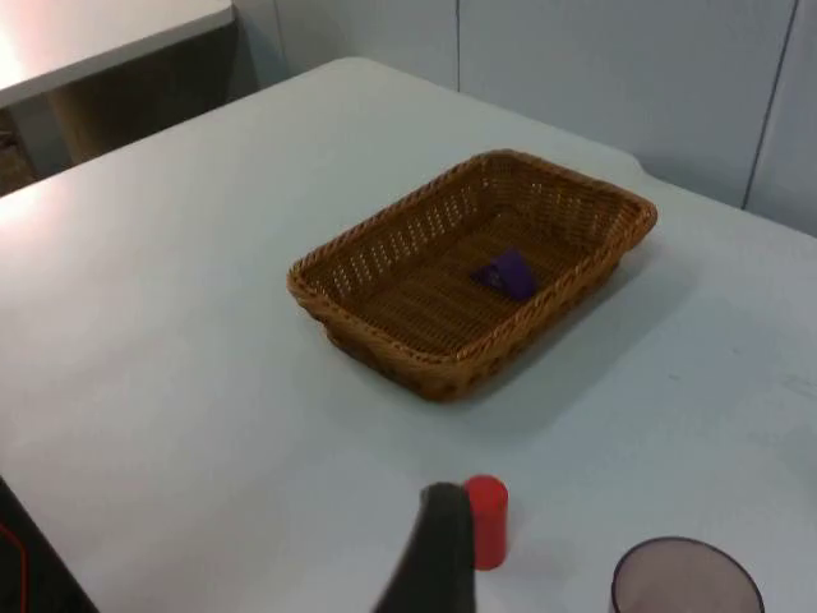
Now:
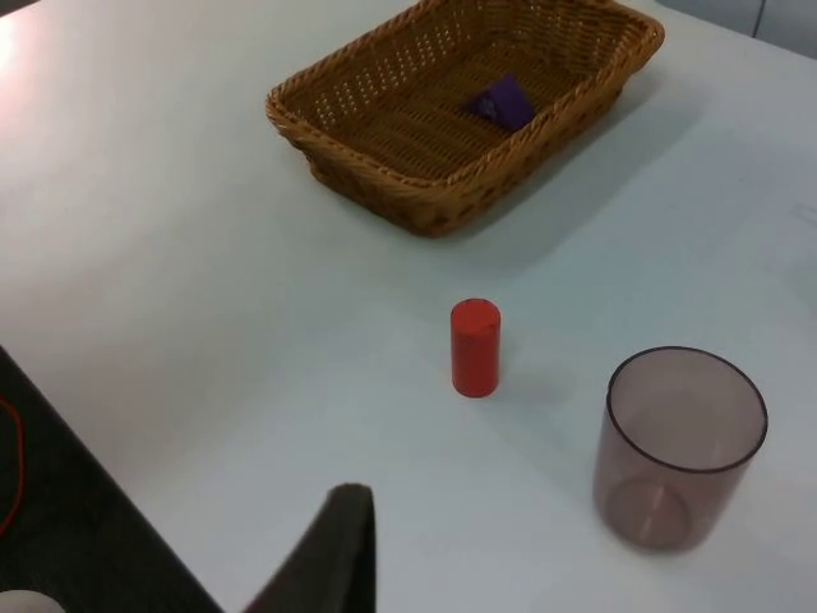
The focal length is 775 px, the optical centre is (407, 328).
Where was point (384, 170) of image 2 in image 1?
[397, 345]
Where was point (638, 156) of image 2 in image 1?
[637, 325]
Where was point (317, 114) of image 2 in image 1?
[334, 283]
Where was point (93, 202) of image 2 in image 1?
[121, 366]
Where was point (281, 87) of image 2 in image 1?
[302, 262]
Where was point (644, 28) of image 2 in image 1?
[638, 209]
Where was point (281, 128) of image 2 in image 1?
[301, 301]
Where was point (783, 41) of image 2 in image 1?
[771, 212]
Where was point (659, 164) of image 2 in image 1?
[657, 333]
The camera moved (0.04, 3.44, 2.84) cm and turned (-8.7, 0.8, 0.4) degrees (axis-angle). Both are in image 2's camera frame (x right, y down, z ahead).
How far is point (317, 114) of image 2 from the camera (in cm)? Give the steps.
In image 1: (334, 283)
Lens distortion: small
Without the rotation = (334, 283) rotated by (8.7, -0.8, -0.4) degrees = (321, 163)
Shift in y = 163 - 114 = 49 px
Pixels from centre = 163 - 328 = -165 px
Depth = (focal length * move down - pixels from centre * move ahead) / shift = (775 * 3.44 - (-165) * 2.84) / 49 = (2666 - (-468.6)) / 49 = 3134.6 / 49 = 64.0 cm
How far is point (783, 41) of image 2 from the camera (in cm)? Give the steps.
In image 1: (771, 212)
Lens distortion: small
Without the rotation = (771, 212) rotated by (8.7, -0.8, -0.4) degrees = (769, 86)
Shift in y = 86 - 41 = 45 px
Pixels from centre = 86 - 328 = -242 px
Depth = (focal length * move down - pixels from centre * move ahead) / shift = (775 * 3.44 - (-242) * 2.84) / 45 = (2666 - (-687.28)) / 45 = 3353.28 / 45 = 74.5 cm
